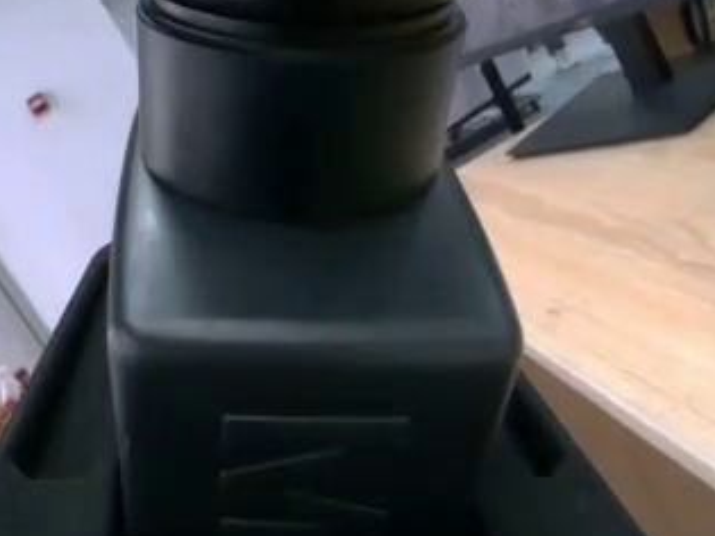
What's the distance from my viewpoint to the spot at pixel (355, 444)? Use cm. 6.8cm
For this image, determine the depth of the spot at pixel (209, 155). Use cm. 6.9cm
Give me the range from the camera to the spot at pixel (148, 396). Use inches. 2.4in
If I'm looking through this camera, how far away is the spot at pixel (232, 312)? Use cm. 6.3cm
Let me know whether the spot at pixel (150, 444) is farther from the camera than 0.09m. No
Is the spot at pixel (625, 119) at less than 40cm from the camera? No
